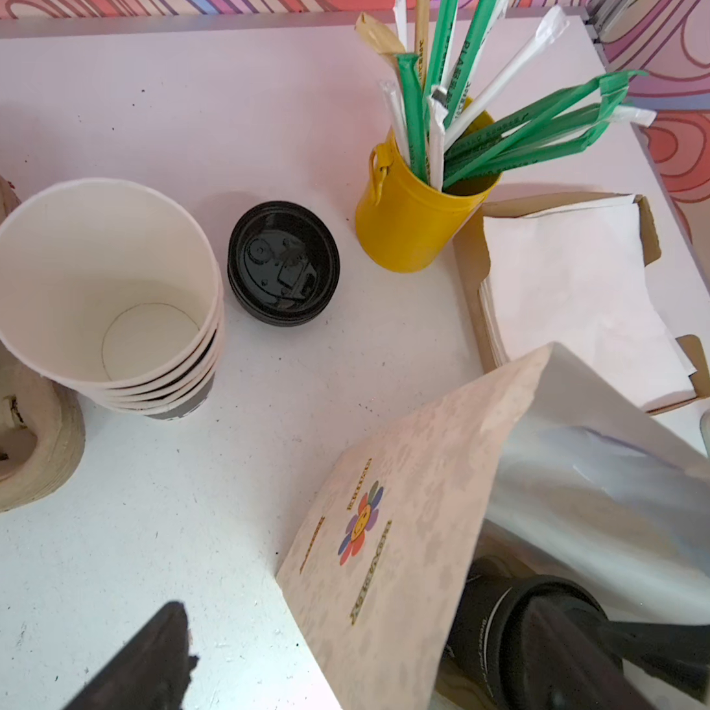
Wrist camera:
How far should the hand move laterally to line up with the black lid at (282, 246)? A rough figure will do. left: 6 centimeters
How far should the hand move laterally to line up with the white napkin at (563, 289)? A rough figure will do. right: 20 centimeters
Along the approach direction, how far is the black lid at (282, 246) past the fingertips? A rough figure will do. 31 centimeters
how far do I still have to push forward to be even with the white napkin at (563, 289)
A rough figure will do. 36 centimeters
